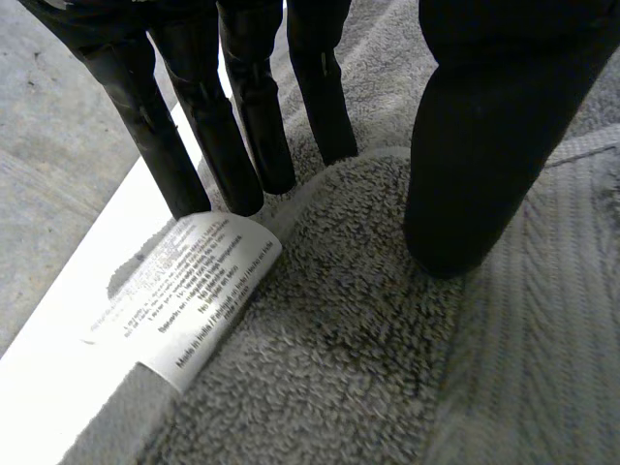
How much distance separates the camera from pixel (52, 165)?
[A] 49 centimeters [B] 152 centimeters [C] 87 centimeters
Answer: A
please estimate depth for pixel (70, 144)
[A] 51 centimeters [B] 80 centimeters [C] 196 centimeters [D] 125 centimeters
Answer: A
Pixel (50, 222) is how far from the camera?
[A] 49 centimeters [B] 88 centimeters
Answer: A
